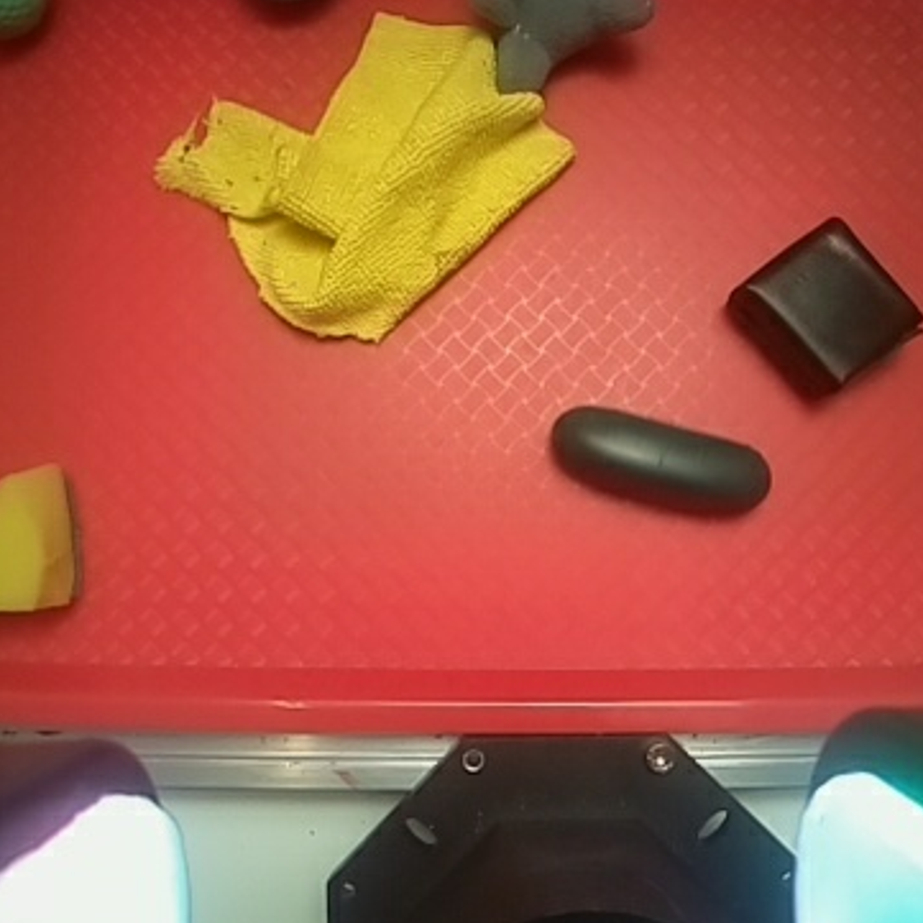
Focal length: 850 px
If this photo were placed immediately to the left of another photo, would the plastic pickle be closer to the join than to this photo's outer edge? yes
If the black block near (x=827, y=308) and the plastic pickle were packed in a box in reverse order from how the photo shows them, which side would the black block near (x=827, y=308) be on, left or right? left
If the black block near (x=827, y=308) were knocked straight sideways toward the farther of the photo's left and right edges, which edge would it head for, right or left? left
